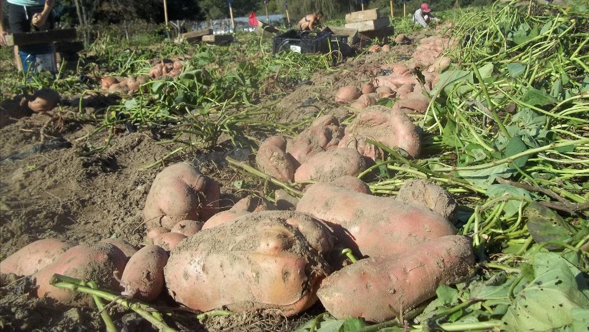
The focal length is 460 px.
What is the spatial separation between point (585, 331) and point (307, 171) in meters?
1.56

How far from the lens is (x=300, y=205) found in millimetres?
2039

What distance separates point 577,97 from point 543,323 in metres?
1.46

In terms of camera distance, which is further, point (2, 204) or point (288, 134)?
point (288, 134)

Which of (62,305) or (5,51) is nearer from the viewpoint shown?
(62,305)

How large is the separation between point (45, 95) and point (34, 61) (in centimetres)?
210

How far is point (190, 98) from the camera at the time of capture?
14.7 feet

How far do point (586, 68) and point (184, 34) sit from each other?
11292 mm

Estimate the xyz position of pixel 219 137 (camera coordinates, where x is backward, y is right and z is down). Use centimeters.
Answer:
(-371, -61, -23)

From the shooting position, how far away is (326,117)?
315 centimetres

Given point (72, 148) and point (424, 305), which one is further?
point (72, 148)

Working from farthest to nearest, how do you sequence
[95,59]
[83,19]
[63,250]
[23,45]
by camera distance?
[83,19] → [95,59] → [23,45] → [63,250]

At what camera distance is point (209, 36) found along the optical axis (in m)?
11.9

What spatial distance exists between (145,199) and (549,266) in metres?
2.18

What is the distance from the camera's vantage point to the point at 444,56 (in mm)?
4570

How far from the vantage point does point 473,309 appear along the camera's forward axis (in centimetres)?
147

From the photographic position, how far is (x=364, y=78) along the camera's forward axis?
4875mm

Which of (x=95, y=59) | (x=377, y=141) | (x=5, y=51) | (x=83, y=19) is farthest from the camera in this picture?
(x=83, y=19)

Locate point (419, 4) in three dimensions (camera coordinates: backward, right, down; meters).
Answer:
(-33.09, 9.03, -11.70)

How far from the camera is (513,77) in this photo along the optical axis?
2842 mm

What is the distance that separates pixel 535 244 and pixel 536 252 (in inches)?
7.2

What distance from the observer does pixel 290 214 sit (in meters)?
1.72

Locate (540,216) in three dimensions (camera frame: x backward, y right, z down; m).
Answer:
(-1.71, 0.92, 0.19)
